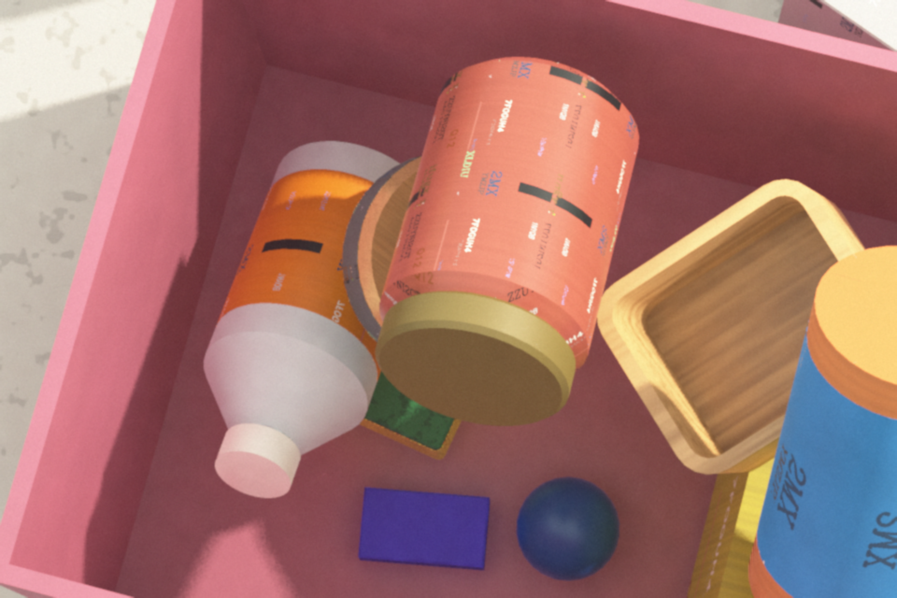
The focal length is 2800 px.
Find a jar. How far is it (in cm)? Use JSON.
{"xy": [506, 242], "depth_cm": 95.7}
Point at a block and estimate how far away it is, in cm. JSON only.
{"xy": [424, 528], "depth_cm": 116.3}
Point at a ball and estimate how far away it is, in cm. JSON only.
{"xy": [568, 529], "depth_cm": 113.3}
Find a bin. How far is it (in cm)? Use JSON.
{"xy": [727, 323], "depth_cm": 107.6}
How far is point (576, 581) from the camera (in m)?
1.172
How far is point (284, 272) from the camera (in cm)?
107.7
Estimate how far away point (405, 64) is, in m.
1.156
